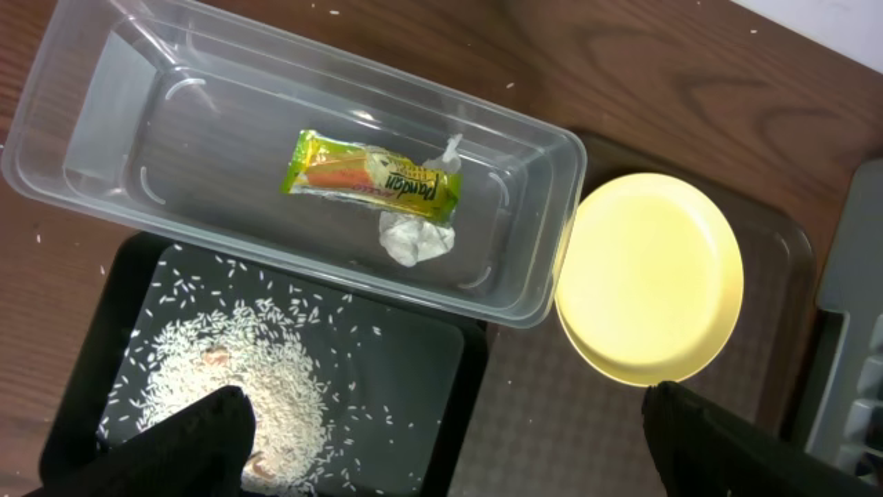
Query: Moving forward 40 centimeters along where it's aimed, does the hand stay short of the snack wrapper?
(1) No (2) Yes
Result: (1) No
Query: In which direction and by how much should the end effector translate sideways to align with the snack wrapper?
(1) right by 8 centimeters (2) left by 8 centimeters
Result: (2) left by 8 centimeters
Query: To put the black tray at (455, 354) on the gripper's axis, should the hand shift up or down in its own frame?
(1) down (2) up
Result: (1) down
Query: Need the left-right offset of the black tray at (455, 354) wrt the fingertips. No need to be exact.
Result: right by 1 centimeter
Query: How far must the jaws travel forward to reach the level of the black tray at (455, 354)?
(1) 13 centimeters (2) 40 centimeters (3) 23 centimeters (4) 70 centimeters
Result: (3) 23 centimeters
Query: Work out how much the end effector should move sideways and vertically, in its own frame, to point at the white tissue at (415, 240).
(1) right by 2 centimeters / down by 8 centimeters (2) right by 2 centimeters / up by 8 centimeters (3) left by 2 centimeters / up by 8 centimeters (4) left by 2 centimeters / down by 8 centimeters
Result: (4) left by 2 centimeters / down by 8 centimeters
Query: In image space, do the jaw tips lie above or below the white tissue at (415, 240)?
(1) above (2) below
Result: (2) below
